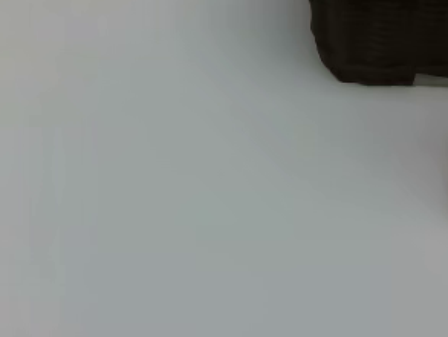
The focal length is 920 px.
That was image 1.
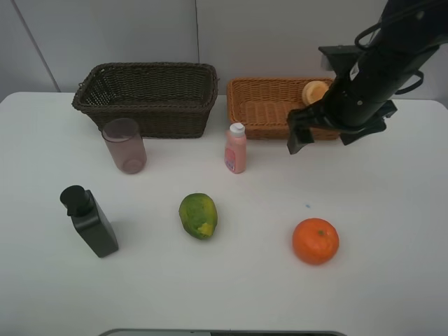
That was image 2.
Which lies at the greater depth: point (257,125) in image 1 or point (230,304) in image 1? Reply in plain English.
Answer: The farther one is point (257,125) in image 1.
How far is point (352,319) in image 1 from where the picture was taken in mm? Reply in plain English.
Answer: The depth is 427 mm.
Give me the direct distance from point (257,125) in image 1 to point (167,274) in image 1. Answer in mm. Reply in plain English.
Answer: Just about 113 mm.
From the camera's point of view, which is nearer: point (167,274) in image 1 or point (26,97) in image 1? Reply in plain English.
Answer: point (167,274) in image 1
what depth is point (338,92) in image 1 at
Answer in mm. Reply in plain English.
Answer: Close to 532 mm.
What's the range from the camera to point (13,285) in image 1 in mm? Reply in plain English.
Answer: About 436 mm from the camera.
